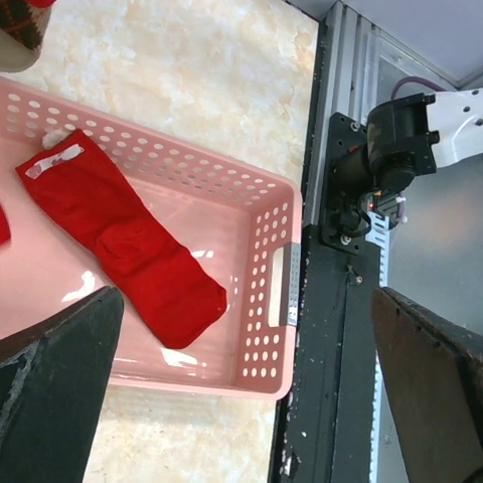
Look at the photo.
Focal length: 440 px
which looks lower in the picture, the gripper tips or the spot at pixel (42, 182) The gripper tips
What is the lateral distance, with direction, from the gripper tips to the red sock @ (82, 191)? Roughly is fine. Left by 15 centimetres
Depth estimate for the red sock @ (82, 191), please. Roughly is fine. 39 centimetres
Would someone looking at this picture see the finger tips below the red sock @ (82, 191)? Yes
